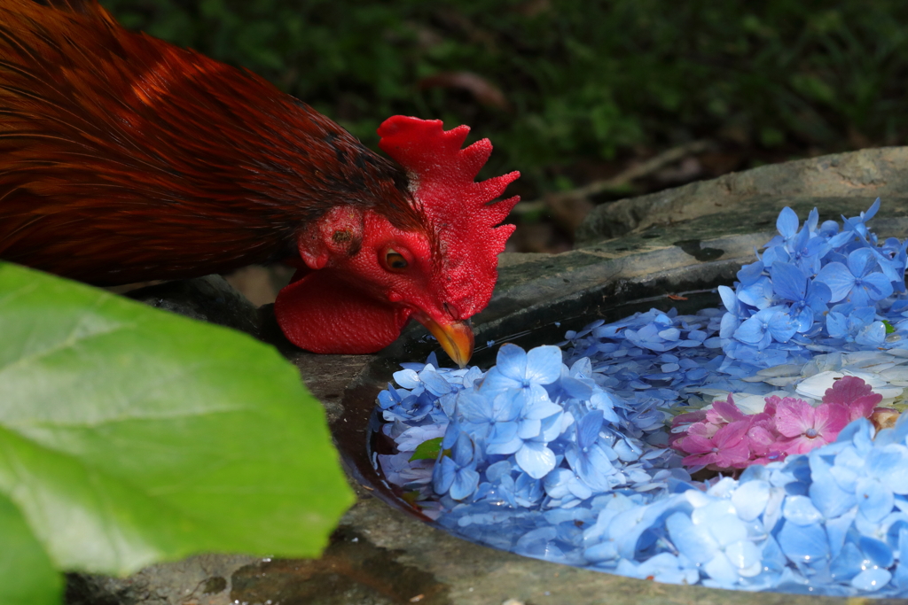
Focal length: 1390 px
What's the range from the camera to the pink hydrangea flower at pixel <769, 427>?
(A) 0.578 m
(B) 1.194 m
A
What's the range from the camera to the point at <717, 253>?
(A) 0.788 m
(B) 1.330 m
A
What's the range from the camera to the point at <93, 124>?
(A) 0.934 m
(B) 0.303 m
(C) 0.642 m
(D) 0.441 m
C
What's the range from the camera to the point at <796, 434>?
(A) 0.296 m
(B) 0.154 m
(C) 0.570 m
C
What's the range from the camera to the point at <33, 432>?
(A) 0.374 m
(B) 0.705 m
A
